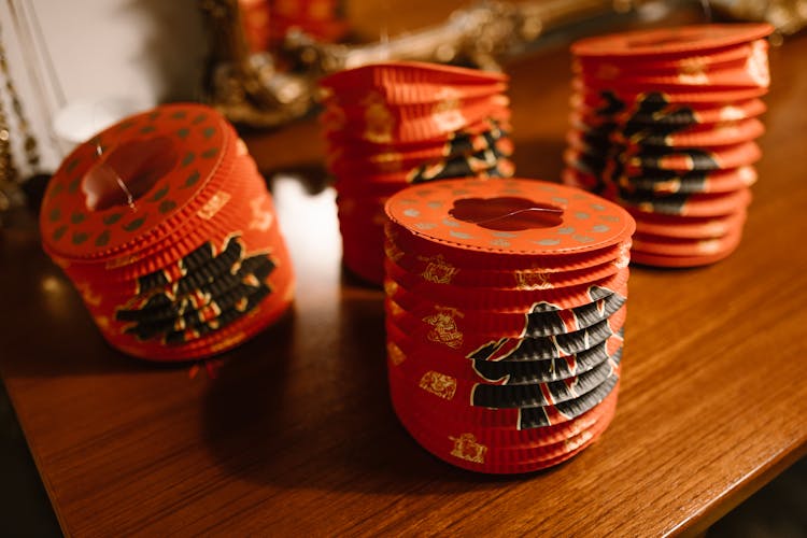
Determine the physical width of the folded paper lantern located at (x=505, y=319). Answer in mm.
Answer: 138 mm
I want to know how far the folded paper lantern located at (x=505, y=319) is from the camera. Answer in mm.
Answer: 465 mm
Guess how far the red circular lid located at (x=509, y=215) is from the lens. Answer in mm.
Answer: 529 mm
